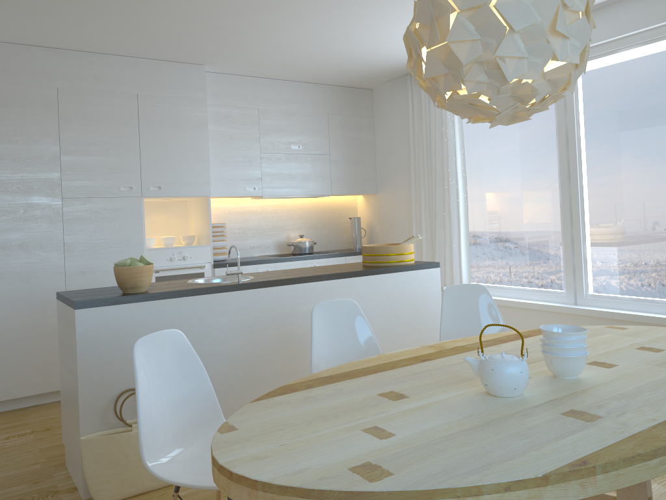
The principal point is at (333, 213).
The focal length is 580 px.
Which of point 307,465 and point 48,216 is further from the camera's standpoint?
point 48,216

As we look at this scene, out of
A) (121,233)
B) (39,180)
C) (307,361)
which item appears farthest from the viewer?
(121,233)

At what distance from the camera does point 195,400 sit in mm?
2186

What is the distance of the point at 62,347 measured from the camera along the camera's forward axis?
3.13 meters

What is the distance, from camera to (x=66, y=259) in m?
4.41

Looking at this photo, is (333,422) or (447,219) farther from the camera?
(447,219)

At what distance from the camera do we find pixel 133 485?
275 cm

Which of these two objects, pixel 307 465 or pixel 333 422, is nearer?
pixel 307 465

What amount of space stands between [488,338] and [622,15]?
8.94 feet

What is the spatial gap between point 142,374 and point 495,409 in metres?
1.18

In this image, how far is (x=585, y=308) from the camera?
425 cm

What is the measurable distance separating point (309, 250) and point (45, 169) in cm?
261

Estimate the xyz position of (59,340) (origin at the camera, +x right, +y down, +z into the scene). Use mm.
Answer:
(-1533, 708, 3226)

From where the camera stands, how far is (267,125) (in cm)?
562

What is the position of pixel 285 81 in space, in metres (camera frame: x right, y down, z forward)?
(-0.48, -1.32, 5.75)

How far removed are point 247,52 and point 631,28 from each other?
287 cm

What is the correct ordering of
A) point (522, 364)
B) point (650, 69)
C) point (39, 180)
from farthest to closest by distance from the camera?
point (39, 180) > point (650, 69) > point (522, 364)

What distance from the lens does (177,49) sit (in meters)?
4.60

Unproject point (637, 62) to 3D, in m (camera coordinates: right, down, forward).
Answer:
(2.11, -1.05, 3.99)

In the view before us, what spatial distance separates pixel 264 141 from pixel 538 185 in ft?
8.38

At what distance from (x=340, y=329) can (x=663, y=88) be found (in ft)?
9.21

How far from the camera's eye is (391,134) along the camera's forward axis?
20.0 ft

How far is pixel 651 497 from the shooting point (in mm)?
2229
